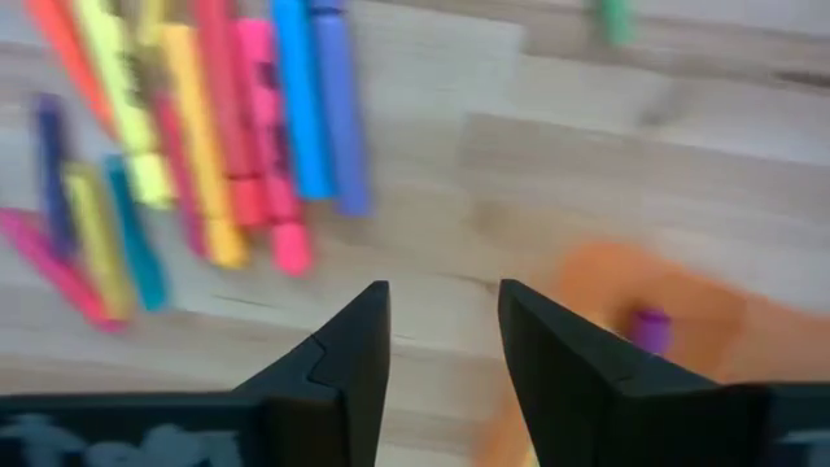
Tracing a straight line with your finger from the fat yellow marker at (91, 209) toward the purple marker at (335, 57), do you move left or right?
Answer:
Right
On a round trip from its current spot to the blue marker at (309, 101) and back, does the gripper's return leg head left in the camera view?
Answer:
No
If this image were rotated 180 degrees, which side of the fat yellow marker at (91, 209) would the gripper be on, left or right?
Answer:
Left
